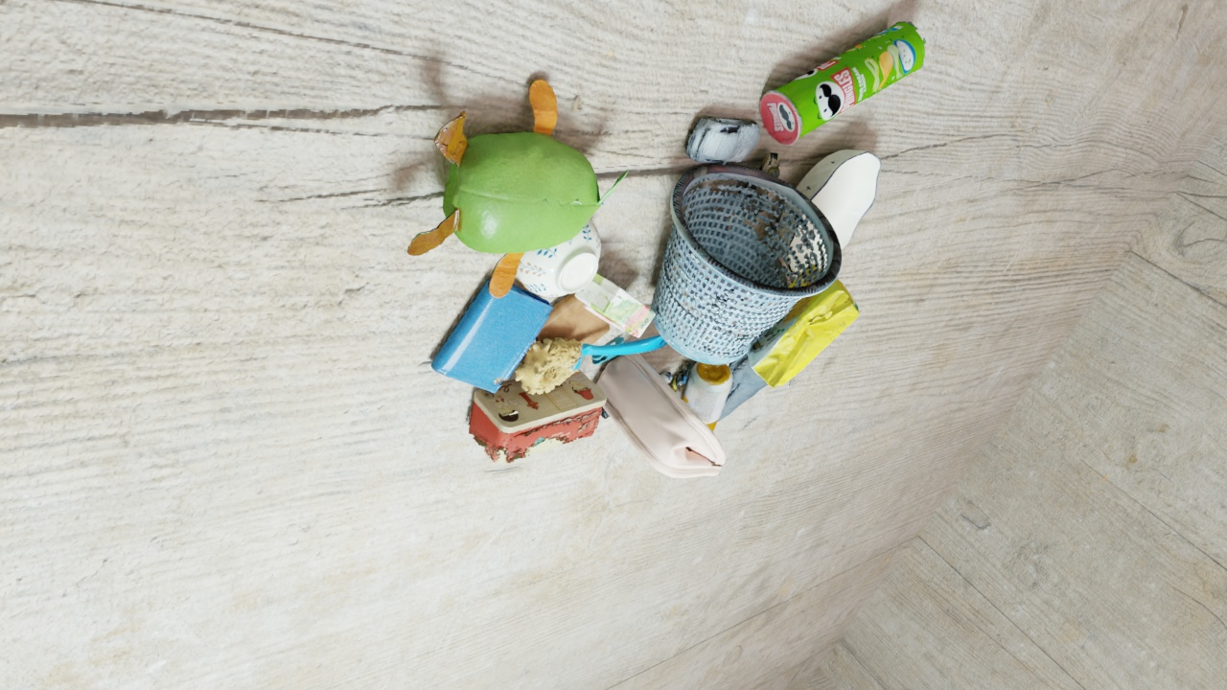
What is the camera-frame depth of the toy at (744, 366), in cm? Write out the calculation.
Opposite edges: (784, 319), (720, 418)
True size across the view ≈ 19.0 cm
Size in the image = sqrt((784 - 720)^2 + (418 - 319)^2) = 118 px
Focal length ≈ 880 px
Depth = focal length * true size / size in the image = 880 * 19.0 / 118 = 141.7 cm
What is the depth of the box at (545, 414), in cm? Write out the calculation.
Opposite edges: (469, 430), (605, 399)
True size across the view ≈ 18.4 cm
Size in the image = sqrt((605 - 469)^2 + (430 - 399)^2) = 139 px
Depth = focal length * true size / size in the image = 880 * 18.4 / 139 = 116.5 cm
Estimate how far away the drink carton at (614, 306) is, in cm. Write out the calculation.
Opposite edges: (582, 287), (643, 332)
True size across the view ≈ 9.7 cm
Size in the image = sqrt((643 - 582)^2 + (332 - 287)^2) = 76 px
Depth = focal length * true size / size in the image = 880 * 9.7 / 76 = 112.3 cm
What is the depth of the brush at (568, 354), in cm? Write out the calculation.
Opposite edges: (522, 389), (659, 335)
True size across the view ≈ 19.4 cm
Size in the image = sqrt((659 - 522)^2 + (389 - 335)^2) = 147 px
Depth = focal length * true size / size in the image = 880 * 19.4 / 147 = 116.1 cm
